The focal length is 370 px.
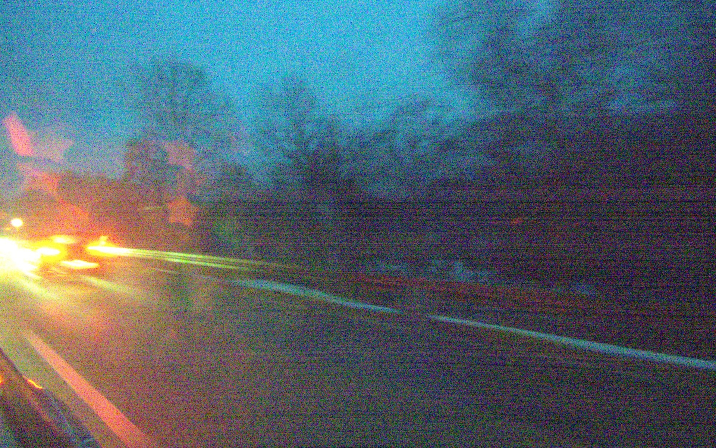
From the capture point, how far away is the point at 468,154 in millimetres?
21502

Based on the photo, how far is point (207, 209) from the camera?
4911 cm

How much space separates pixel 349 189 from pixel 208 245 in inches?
1014

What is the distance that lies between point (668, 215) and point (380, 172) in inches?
772

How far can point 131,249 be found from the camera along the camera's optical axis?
9078 millimetres

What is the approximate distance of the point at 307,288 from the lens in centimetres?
2591

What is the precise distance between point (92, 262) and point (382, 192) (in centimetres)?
2729

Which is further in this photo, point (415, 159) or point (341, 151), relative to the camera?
point (415, 159)

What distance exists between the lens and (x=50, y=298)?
824 centimetres

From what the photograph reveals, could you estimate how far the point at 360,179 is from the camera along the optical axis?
33.6 m

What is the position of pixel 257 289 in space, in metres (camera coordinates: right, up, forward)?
(-6.17, -4.17, 24.12)

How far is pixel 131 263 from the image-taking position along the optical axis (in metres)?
9.14

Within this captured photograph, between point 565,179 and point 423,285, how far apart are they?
10.5 metres

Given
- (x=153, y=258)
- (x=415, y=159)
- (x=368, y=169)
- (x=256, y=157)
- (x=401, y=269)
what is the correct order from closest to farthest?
(x=153, y=258)
(x=401, y=269)
(x=368, y=169)
(x=415, y=159)
(x=256, y=157)

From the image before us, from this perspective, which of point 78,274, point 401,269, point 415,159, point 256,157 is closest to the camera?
point 78,274

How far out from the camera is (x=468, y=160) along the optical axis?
25.5 metres

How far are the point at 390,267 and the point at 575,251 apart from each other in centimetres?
1040

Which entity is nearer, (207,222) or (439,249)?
(439,249)

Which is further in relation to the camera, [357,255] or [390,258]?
[357,255]

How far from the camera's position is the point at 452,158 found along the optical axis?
22.5 meters

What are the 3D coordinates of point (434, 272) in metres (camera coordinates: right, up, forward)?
(4.96, -2.95, 22.62)

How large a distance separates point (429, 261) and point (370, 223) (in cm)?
893

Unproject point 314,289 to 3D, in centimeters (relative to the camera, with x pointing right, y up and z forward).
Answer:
(-268, -457, 2616)
